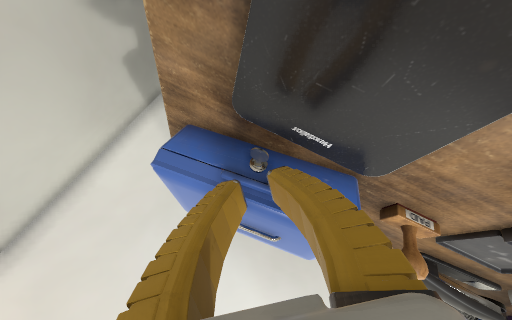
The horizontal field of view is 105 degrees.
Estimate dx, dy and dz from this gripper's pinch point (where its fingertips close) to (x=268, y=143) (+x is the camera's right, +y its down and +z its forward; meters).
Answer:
(0.015, -0.047, 0.083)

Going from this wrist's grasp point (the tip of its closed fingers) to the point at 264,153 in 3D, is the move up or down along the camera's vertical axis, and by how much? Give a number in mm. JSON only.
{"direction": "up", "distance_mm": 33}

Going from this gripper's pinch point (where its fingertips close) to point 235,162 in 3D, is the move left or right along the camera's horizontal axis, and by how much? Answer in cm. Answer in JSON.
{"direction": "left", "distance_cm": 2.5}

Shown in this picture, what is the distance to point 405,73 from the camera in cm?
11.9

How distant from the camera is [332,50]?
12.3 cm

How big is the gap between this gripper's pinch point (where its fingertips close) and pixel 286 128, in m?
0.068

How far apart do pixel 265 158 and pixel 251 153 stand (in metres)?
0.017

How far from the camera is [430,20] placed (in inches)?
3.84

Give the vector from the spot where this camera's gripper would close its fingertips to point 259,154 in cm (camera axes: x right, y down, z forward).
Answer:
(0.3, -3.2, 4.8)

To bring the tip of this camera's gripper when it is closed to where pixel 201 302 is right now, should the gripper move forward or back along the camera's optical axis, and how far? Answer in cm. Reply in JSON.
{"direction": "back", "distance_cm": 8.9}

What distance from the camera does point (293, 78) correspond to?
14.8 cm

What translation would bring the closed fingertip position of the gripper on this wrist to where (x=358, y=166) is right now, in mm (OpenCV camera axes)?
(103, -19, 32)

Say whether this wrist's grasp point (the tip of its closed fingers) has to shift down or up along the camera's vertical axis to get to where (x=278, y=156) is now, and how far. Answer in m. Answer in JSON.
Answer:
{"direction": "up", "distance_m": 0.030}

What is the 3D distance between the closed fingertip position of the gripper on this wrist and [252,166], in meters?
0.065

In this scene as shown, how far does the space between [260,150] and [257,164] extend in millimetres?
26

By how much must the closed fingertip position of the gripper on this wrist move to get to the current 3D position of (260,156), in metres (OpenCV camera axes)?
(0.004, -0.030, 0.050)

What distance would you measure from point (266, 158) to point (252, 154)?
16mm

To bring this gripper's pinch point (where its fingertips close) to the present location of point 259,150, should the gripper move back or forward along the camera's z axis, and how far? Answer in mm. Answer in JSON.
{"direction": "forward", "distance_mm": 42}

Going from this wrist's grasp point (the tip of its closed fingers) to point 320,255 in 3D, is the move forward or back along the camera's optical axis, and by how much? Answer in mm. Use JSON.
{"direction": "back", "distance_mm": 86}

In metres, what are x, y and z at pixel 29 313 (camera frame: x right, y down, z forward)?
(-0.371, 0.251, 0.321)
